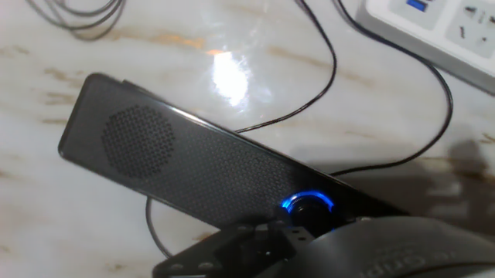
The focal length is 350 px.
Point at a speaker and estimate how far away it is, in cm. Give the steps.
Position in the image: (153, 147)
Opposite edges: (211, 223), (249, 140)
Apparent size = √((249 - 211)² + (223 - 140)²) = 91 px
Actual size ≈ 6.7 cm
Depth = focal length · actual size / apparent size = 350 · 6.7 / 91 = 25.8 cm
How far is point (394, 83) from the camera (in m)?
0.265
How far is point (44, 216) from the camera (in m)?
0.279
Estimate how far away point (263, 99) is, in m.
0.269
